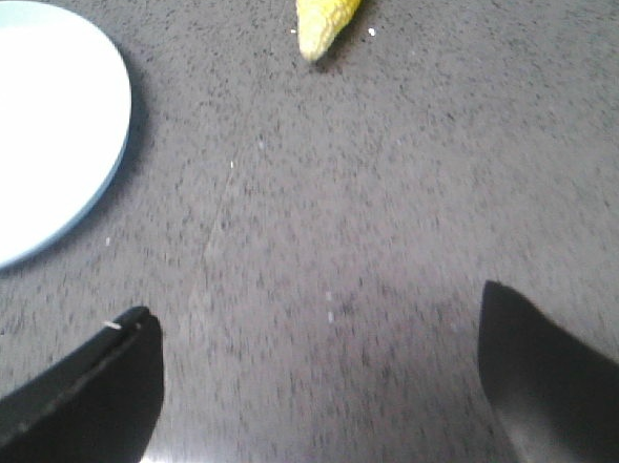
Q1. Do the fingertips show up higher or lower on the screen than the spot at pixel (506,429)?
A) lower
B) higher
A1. B

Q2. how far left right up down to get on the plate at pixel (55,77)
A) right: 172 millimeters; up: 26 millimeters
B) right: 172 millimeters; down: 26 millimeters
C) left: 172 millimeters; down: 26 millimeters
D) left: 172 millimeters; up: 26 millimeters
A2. D

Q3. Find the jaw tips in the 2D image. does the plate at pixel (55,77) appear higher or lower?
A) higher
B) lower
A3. A

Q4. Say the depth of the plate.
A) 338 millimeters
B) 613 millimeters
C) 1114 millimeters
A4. A

